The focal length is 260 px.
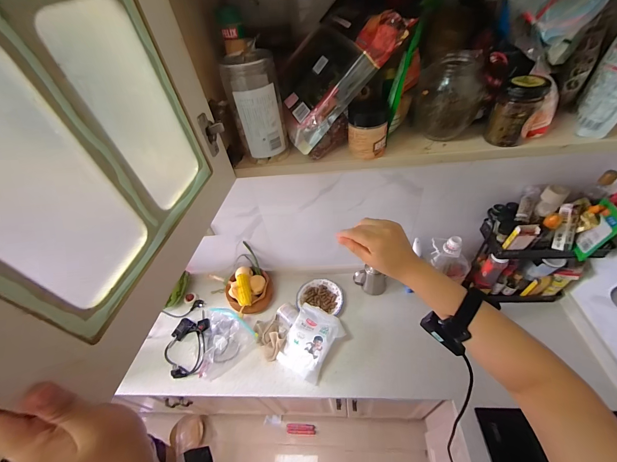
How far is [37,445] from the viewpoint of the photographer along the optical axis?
0.593 feet

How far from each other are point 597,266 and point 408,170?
672 millimetres

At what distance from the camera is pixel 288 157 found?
48.4 centimetres

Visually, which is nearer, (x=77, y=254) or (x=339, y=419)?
(x=77, y=254)

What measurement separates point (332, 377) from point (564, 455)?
72.0cm

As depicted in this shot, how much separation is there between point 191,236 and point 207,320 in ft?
2.608

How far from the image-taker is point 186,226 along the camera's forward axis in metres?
0.352

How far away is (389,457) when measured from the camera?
1107 mm

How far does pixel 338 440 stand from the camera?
1.168 m

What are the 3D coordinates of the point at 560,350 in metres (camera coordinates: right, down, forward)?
(0.886, 0.422, 0.933)

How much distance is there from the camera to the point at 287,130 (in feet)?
1.513

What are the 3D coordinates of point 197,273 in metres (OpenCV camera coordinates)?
(-0.494, 0.191, 1.179)

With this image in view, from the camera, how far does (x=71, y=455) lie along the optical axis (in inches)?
7.50

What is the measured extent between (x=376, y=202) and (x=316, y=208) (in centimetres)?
21.1

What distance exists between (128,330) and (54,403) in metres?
0.080

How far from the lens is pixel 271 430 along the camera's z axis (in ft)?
4.028

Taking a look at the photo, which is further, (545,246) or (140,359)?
(140,359)

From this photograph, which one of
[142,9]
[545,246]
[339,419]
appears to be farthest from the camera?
[339,419]

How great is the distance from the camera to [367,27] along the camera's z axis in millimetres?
367

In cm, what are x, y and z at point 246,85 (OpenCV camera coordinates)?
(-9.2, -21.5, 39.1)

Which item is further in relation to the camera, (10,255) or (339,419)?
(339,419)

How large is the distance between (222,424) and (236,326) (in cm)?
60.3

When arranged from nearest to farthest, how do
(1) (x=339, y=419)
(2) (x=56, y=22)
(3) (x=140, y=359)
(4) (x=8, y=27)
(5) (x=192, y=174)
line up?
(4) (x=8, y=27) → (2) (x=56, y=22) → (5) (x=192, y=174) → (3) (x=140, y=359) → (1) (x=339, y=419)
